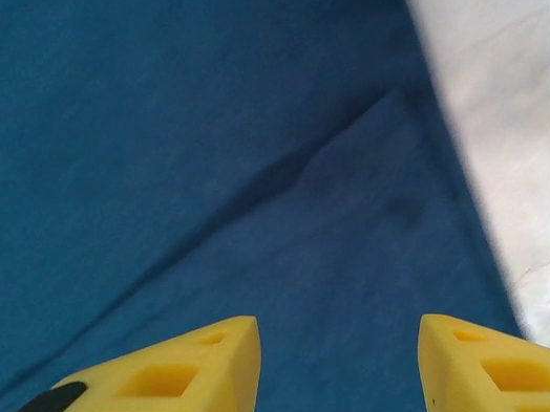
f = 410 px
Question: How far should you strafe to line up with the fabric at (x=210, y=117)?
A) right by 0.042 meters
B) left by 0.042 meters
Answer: B

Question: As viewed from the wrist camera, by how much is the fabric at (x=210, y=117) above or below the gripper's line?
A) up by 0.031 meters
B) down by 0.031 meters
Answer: A

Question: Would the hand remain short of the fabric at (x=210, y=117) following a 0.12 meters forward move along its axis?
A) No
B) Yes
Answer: A

